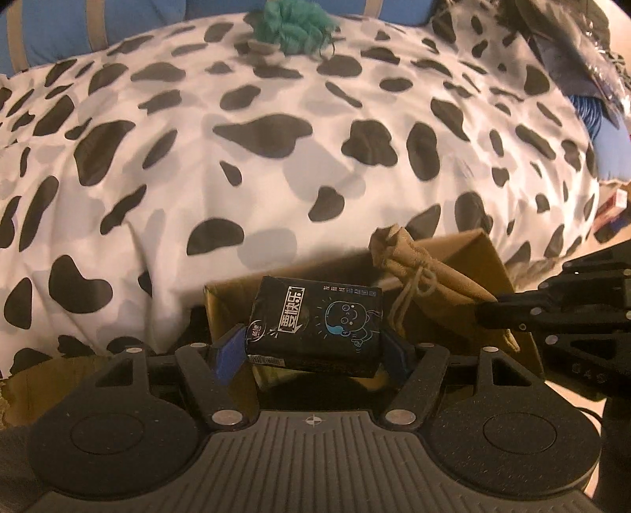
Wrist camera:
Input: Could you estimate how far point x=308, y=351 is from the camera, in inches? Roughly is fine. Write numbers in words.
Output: Five inches
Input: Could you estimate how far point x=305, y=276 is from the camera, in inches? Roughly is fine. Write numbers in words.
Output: Nine inches
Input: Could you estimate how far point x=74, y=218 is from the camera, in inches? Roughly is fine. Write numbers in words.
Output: Eight inches
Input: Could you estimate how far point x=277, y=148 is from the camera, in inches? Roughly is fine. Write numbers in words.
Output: Eleven inches
